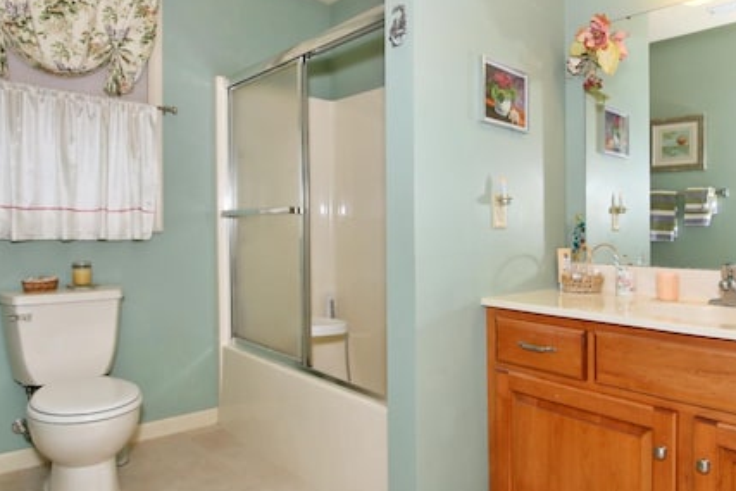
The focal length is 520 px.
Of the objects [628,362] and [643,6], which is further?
[643,6]

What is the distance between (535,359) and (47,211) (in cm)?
218

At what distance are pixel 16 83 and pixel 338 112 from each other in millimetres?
1641

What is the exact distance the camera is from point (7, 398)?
2.42 metres

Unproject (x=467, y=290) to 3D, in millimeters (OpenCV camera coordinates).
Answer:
(348, 153, 1761)

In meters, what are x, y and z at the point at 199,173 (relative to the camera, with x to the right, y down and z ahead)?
(-0.93, -0.41, 2.93)

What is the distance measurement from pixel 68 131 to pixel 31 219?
43 centimetres

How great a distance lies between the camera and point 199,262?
294 centimetres

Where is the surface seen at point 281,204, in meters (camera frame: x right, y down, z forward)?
(-0.43, -0.21, 2.65)

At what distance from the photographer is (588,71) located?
204 cm

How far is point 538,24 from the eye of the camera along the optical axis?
79.7 inches

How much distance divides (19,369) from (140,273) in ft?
2.19

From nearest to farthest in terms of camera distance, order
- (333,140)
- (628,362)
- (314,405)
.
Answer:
1. (628,362)
2. (314,405)
3. (333,140)

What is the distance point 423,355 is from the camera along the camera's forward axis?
163cm

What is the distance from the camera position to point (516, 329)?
1.71m

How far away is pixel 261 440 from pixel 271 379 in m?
0.32

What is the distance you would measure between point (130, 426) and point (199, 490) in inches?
16.9

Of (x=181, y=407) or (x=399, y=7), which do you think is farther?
(x=181, y=407)

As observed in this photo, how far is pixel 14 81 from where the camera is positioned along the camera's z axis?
2.38 m

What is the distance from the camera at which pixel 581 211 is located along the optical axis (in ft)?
7.01

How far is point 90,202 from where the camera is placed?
2.50 metres

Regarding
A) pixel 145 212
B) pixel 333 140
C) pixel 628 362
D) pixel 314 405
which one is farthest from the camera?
pixel 333 140
